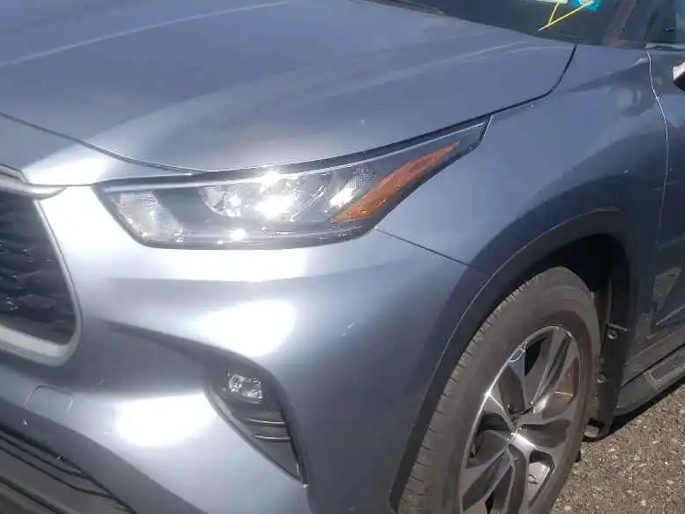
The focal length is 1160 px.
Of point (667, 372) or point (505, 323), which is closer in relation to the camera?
point (505, 323)

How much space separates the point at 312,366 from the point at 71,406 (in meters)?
0.49

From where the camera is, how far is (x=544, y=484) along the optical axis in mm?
3110

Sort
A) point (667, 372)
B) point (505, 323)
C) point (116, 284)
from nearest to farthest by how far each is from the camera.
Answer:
point (116, 284) → point (505, 323) → point (667, 372)

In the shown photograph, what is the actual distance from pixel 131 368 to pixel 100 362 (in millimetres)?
65

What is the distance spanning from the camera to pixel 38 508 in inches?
93.9

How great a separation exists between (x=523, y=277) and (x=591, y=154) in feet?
1.13

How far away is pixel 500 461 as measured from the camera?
2861 mm

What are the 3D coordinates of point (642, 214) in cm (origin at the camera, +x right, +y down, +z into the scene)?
(78, -11, 300)

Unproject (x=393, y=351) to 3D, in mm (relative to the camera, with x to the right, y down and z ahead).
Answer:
(102, 191, 2336)

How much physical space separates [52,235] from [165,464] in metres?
0.49

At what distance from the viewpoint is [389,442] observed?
241 centimetres

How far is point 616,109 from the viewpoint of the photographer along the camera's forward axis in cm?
291

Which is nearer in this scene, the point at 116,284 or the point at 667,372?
the point at 116,284

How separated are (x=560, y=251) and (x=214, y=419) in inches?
40.9

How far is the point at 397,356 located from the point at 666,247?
1183 mm

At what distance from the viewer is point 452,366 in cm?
251

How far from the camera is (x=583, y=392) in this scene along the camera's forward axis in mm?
3137

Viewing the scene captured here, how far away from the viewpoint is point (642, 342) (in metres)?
3.32

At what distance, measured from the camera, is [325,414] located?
2.28 m

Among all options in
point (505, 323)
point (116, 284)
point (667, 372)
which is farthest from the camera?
point (667, 372)

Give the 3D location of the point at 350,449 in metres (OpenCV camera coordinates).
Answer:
(0.02, 0.39, 2.35)

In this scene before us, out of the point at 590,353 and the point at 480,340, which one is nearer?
the point at 480,340
